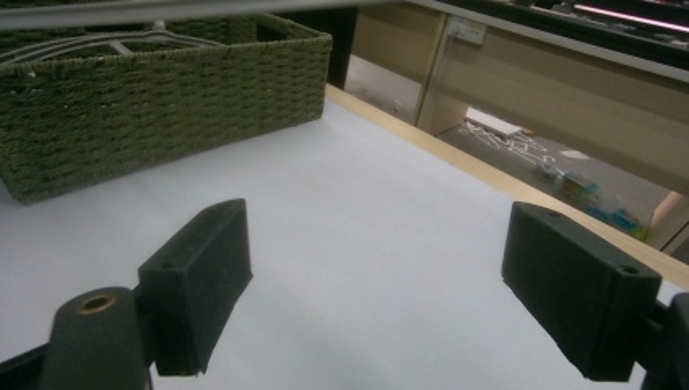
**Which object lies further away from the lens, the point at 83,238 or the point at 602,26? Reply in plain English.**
The point at 602,26 lies farther out.

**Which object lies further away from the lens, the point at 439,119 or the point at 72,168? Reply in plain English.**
The point at 439,119 lies farther out.

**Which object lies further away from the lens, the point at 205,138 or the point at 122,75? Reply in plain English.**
The point at 205,138 lies farther out.

